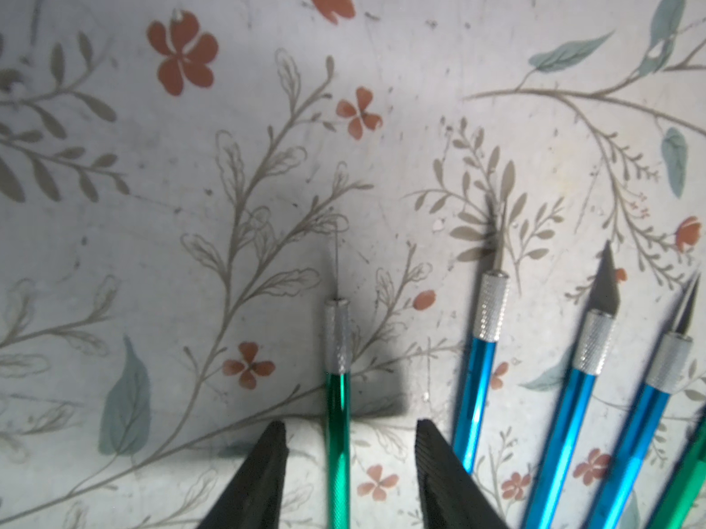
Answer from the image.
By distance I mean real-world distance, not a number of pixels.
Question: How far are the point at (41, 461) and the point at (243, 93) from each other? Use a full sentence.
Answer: Taking depth into account, the point at (41, 461) and the point at (243, 93) are 4.4 inches apart.

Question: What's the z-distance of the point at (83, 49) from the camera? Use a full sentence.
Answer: The distance from the camera to the point at (83, 49) is 2.7 inches.

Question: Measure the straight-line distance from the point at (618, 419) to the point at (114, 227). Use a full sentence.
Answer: The actual distance between the point at (618, 419) and the point at (114, 227) is close to 7.4 inches.

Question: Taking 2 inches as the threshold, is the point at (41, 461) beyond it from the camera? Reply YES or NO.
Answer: YES

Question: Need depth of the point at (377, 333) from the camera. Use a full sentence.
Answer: From the lens, the point at (377, 333) is about 3.8 inches away.

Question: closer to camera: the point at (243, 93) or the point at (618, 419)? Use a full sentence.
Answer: Between the point at (618, 419) and the point at (243, 93), the nearer to the camera turns out to be the point at (243, 93).

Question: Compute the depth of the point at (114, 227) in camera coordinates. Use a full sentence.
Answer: The distance between the lens and the point at (114, 227) is 3.0 inches.

